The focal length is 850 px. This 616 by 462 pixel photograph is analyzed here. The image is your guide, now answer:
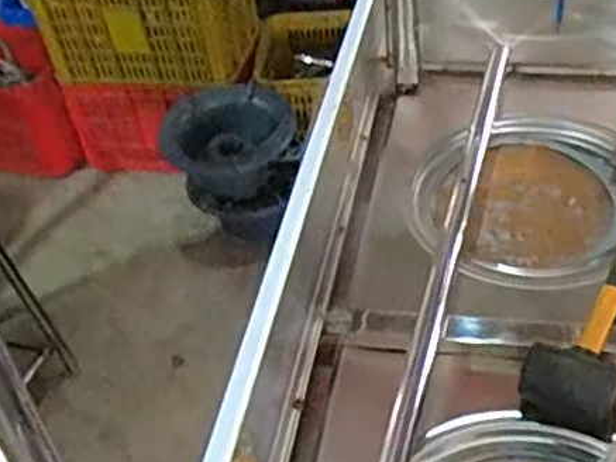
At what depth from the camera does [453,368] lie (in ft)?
3.15

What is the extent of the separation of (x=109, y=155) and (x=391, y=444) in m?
2.02

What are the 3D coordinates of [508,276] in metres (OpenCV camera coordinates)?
(0.253, 0.058, 1.052)

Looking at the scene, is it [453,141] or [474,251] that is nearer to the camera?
[474,251]

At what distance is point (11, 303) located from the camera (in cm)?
235.7

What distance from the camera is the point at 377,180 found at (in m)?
1.19

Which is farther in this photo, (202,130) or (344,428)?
(202,130)

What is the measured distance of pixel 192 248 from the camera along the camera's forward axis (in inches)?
93.04

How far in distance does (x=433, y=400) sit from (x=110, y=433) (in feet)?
4.20

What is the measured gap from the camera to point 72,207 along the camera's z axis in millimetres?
2704

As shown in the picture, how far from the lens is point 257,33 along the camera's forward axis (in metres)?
2.42

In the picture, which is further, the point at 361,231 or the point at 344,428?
the point at 361,231

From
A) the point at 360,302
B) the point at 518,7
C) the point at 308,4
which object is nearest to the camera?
the point at 360,302

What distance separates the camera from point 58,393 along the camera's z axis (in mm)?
2127

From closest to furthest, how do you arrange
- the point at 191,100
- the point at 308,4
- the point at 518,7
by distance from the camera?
1. the point at 518,7
2. the point at 191,100
3. the point at 308,4

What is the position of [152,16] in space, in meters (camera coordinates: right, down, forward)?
(-0.392, -0.548, 2.203)

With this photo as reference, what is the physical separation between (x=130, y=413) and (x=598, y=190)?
1331 mm

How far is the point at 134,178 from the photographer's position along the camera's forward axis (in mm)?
2721

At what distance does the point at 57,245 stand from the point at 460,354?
78.07 inches

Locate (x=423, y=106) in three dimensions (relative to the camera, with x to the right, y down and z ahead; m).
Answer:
(0.183, -0.197, 1.331)

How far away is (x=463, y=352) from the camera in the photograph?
949 mm

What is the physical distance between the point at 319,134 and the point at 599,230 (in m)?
0.42

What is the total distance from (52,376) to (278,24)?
1.16 m
